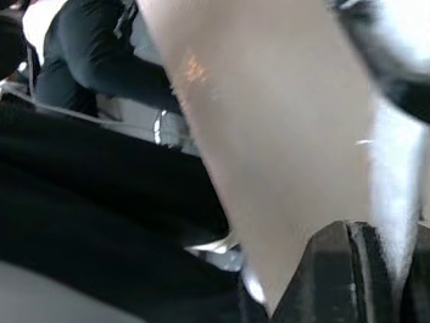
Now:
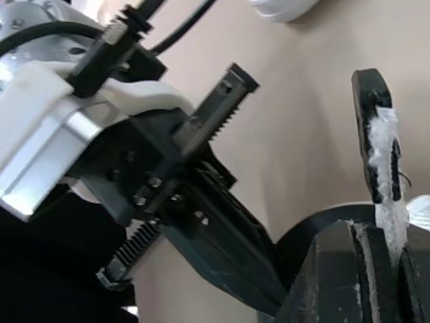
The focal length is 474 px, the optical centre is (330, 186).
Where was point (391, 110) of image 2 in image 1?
moved
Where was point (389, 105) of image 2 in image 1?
moved
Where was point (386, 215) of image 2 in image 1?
moved
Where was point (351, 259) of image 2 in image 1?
on the gripper
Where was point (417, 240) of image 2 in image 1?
on the gripper
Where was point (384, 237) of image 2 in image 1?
on the gripper
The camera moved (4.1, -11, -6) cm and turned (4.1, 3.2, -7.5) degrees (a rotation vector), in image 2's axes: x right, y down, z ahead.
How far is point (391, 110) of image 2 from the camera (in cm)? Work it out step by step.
Match in image 1: it moved, so can't triangulate
Depth by eye ≈ 8.2 cm
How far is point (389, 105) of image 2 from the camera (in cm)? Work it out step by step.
Match in image 1: it moved, so can't triangulate
Depth by eye ≈ 8.2 cm
